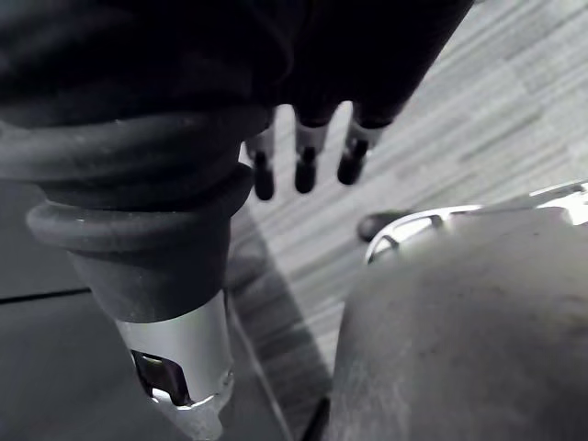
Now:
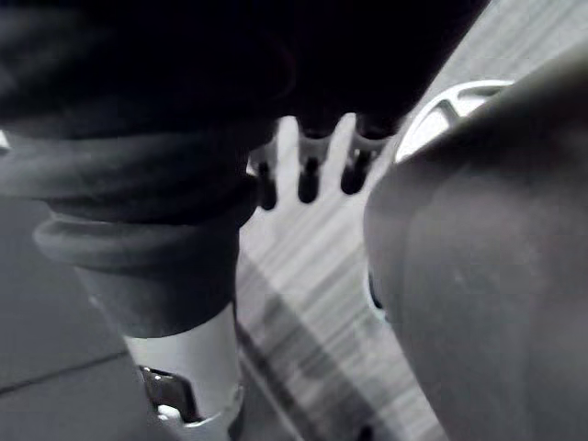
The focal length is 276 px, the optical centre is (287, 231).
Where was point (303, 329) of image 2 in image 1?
[290, 297]
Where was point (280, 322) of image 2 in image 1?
[268, 285]
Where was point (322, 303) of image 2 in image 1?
[315, 278]
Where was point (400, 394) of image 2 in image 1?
hidden
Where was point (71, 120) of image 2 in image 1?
on the gripper
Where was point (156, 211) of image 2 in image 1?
on the gripper
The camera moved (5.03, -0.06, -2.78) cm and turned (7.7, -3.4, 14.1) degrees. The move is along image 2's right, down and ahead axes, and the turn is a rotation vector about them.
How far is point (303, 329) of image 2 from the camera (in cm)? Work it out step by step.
Match in image 1: (290, 297)
Lens distortion: small
Corrected for the turn = (290, 297) rotated by (-7.7, 3.4, -14.1) degrees = (328, 333)
Parallax in x = 328 − 303 = 25 px
Pixels from centre = 328 − 287 = 41 px
Depth = (focal length × move right − pixels from centre × move ahead) / parallax = (276 × 5.03 − 41 × (-2.78)) / 25 = (1388.28 − (-113.98)) / 25 = 1502.26 / 25 = 60.1 cm
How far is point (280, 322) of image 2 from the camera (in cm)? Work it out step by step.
Match in image 1: (268, 285)
Lens distortion: small
Corrected for the turn = (268, 285) rotated by (-7.7, 3.4, -14.1) degrees = (303, 325)
Parallax in x = 303 − 280 = 23 px
Pixels from centre = 303 − 287 = 16 px
Depth = (focal length × move right − pixels from centre × move ahead) / parallax = (276 × 5.03 − 16 × (-2.78)) / 23 = (1388.28 − (-44.48)) / 23 = 1432.76 / 23 = 62.3 cm
